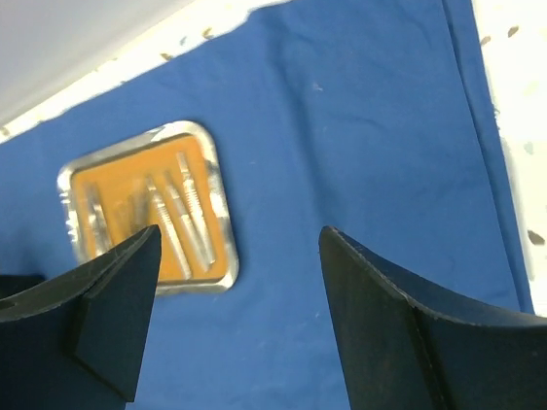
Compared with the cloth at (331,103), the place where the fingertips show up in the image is lower.
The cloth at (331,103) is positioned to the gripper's right.
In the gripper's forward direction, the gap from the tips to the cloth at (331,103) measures 0.19 m.
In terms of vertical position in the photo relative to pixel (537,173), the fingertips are further down.
